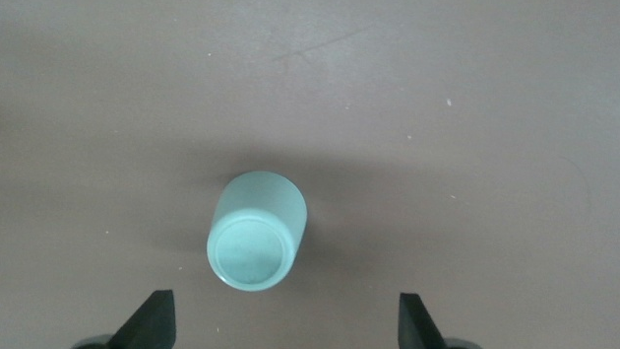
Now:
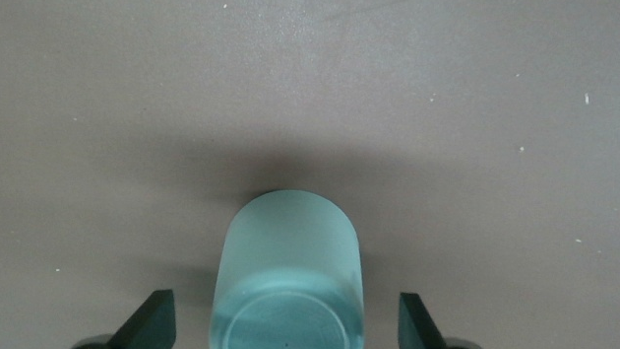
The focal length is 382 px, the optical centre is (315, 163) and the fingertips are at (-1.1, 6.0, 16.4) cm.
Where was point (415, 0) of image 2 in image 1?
[333, 44]
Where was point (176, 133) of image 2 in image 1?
[181, 137]
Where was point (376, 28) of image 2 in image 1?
[308, 63]
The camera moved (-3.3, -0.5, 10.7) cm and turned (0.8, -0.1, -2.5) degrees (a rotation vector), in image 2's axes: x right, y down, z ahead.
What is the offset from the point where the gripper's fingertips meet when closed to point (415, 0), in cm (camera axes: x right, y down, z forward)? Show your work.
Same point in image 1: (333, 44)
Lens distortion: small
Corrected for the turn = (333, 44) rotated by (-0.8, 0.1, 2.5) degrees = (339, 51)
Shift in x = 339 − 415 = -76 px
Pixels from centre = 339 − 315 = 24 px
Depth = (focal length × move right − pixels from centre × move ahead) / shift = (382 × (-3.3) − 24 × 10.7) / (-76) = (-1260.6 − 256.8) / (-76) = -1517.4 / (-76) = 20.0 cm
Right of the camera = (x − centre x) × depth / focal length = (415 − 315) × 20.0 / 382 = 5.2 cm
Down from the camera = (y − centre y) × depth / focal length = (0 − 163) × 20.0 / 382 = -8.5 cm
Offset = (right, down, depth) − fingertips = (5.2, -8.5, 20.0) − (-1.1, 6.0, 16.4) = (6.3, -14.5, 3.6) cm
If I closed now, would that point be between the fingertips? no
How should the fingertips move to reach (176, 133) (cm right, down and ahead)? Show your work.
Same point in image 1: (181, 137)
Lens distortion: small
Corrected for the turn = (181, 137) rotated by (-0.8, 0.1, 2.5) degrees = (183, 137)
Shift in x = 183 − 176 = 7 px, too small to triangulate
Depth by eye ≈ 20.3 cm
Right of the camera = (x − centre x) × depth / focal length = (176 − 315) × 20.3 / 382 = -7.4 cm
Down from the camera = (y − centre y) × depth / focal length = (133 − 163) × 20.3 / 382 = -1.6 cm
Offset = (right, down, depth) − fingertips = (-7.4, -1.6, 20.3) − (-1.1, 6.0, 16.4) = (-6.3, -7.6, 3.9) cm
If I closed now, would that point be between the fingertips? no
